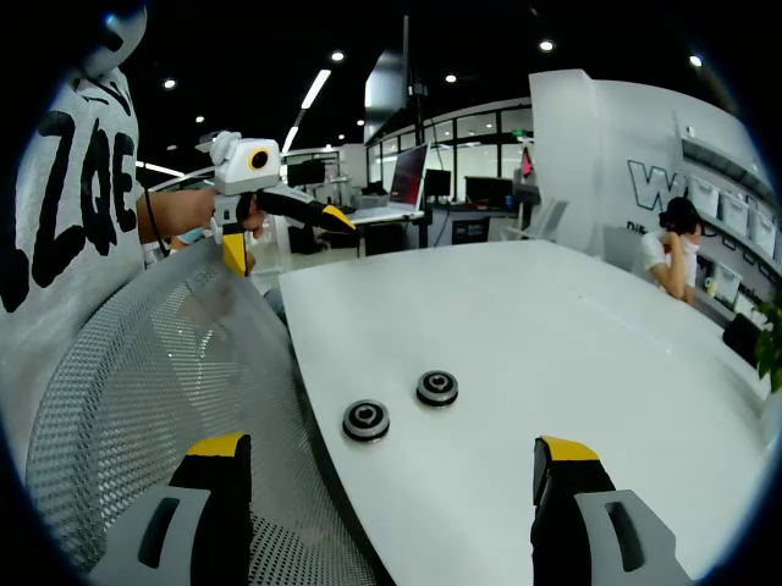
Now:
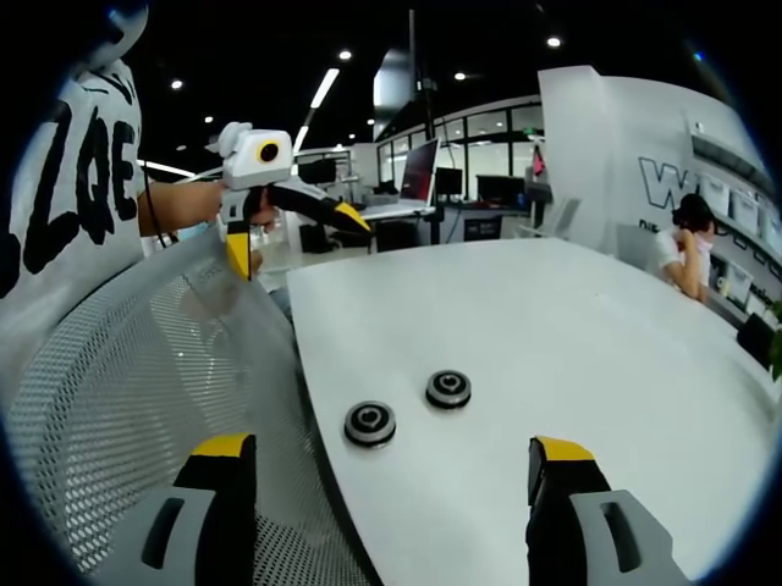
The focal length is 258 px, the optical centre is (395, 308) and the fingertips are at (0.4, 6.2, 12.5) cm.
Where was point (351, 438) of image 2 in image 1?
[349, 434]
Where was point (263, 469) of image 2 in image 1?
[258, 468]
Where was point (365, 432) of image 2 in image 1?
[362, 428]
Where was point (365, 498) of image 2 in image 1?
[364, 490]
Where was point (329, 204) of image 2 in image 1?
[317, 207]
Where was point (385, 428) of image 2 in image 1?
[380, 424]
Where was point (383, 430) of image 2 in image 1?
[378, 426]
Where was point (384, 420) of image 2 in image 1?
[379, 417]
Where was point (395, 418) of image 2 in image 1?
[388, 415]
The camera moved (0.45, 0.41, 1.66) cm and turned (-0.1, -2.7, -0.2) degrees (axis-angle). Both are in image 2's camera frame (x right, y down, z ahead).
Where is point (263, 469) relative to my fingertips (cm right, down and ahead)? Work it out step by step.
Same point in image 1: (258, 468)
Lens distortion: too large to triangulate
Depth by eye ≈ 14.0 cm
Right of the camera ≈ -9.5 cm
Down from the camera ≈ 11.6 cm
From the fingertips = (right, down, depth) - fingertips = (-9.5, 11.6, 14.0) - (0.4, 6.2, 12.5) = (-9.9, 5.4, 1.5) cm
Between the fingers? no
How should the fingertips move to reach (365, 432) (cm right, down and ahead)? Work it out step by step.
Same point in image 1: (362, 428)
Lens distortion: small
With the camera's turn undone = (362, 428) rotated by (0.1, 2.7, 0.2) degrees = (374, 427)
Parallax in x = 374 - 365 = 9 px, too small to triangulate
Depth by eye ≈ 18.6 cm
Right of the camera ≈ -2.3 cm
Down from the camera ≈ 9.8 cm
From the fingertips = (right, down, depth) - fingertips = (-2.3, 9.8, 18.6) - (0.4, 6.2, 12.5) = (-2.7, 3.6, 6.1) cm
Between the fingers? no
